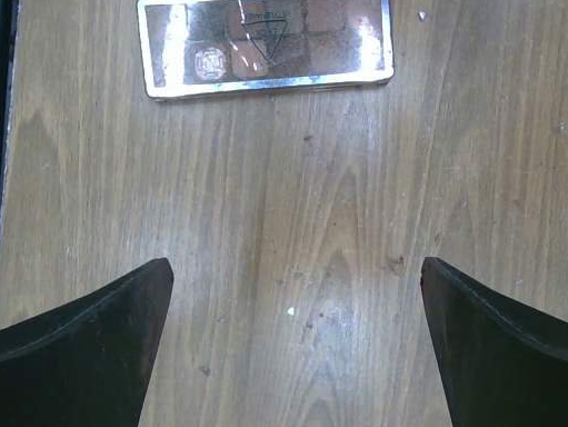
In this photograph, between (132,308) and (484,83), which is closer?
(132,308)

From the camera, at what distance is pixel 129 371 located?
0.119m

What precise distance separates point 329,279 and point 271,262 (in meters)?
0.034

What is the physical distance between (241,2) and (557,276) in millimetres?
232

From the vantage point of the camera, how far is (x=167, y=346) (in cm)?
24.8

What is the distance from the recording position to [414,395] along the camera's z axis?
0.815ft

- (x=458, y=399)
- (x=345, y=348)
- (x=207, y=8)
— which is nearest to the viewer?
(x=458, y=399)

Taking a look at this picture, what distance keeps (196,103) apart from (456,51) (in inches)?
5.72

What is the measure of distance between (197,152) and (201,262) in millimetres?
60

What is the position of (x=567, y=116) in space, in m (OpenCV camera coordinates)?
(0.160, -0.055, 0.235)

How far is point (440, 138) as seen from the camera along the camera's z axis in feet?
0.778

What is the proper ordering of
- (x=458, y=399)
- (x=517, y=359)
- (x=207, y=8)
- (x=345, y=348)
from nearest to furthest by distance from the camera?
(x=517, y=359)
(x=458, y=399)
(x=207, y=8)
(x=345, y=348)

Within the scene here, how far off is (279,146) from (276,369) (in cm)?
12.6

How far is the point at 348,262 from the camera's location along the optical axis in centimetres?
24.3

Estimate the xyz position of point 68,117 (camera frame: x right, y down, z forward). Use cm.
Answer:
(-11.5, -5.2, 24.0)

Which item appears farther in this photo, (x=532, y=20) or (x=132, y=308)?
(x=532, y=20)

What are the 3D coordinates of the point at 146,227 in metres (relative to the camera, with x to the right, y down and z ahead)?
(-0.075, 0.008, 0.243)

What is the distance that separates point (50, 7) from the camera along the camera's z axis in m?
0.235

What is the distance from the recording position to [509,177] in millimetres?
238

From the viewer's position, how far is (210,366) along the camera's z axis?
24.9cm

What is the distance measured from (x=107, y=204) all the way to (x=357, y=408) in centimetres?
18.2

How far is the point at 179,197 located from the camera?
0.794ft

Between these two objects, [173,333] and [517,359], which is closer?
[517,359]
